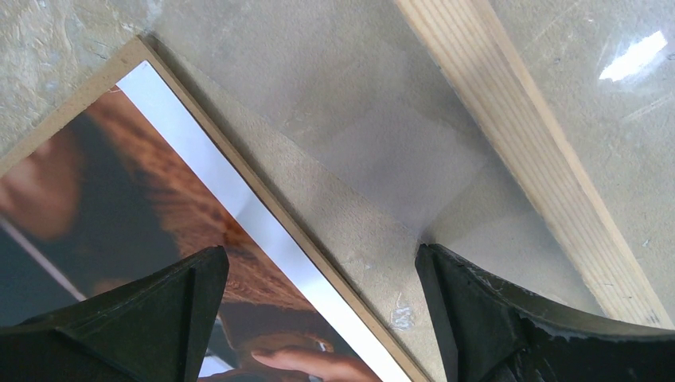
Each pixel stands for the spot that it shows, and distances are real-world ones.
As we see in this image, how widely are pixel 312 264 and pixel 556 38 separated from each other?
0.406 ft

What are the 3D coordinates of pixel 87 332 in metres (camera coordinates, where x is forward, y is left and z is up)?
(0.066, 0.050, -0.027)

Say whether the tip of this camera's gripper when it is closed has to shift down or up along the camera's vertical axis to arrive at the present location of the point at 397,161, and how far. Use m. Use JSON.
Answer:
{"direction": "up", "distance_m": 0.037}

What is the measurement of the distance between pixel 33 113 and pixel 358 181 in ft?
0.439

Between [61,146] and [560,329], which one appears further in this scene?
[61,146]

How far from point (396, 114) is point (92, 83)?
11.0cm

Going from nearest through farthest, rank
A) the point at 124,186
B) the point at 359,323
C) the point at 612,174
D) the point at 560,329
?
the point at 560,329, the point at 612,174, the point at 124,186, the point at 359,323

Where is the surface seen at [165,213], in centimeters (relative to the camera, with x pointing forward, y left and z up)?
(15.0, 7.8, -0.8)

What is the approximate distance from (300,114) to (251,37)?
0.097 ft

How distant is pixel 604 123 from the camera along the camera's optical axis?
0.113 m

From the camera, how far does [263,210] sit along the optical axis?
143 millimetres

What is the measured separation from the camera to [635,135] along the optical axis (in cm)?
11.4

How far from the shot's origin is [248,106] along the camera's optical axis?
0.124 m

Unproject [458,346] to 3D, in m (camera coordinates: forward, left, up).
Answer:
(0.109, -0.037, -0.049)

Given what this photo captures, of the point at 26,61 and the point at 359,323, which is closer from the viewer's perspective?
the point at 26,61

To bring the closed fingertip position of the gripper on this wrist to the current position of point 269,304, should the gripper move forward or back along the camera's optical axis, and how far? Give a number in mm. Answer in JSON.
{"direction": "forward", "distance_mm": 28}

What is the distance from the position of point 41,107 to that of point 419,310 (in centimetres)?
18.7

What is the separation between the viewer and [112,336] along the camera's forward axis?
0.074 metres

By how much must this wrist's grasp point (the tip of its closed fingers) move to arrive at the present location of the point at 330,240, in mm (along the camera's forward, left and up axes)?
(5, -2, 4)

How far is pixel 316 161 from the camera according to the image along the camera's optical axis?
13.3 cm

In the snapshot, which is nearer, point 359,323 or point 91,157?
point 91,157

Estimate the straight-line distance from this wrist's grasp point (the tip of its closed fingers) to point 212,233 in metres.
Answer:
0.051

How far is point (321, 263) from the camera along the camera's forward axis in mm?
157

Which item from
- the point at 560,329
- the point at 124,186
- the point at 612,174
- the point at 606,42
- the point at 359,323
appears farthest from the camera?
the point at 359,323

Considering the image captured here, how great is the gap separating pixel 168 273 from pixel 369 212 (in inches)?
3.04

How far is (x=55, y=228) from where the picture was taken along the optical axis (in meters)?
0.164

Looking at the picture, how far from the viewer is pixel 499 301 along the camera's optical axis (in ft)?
0.274
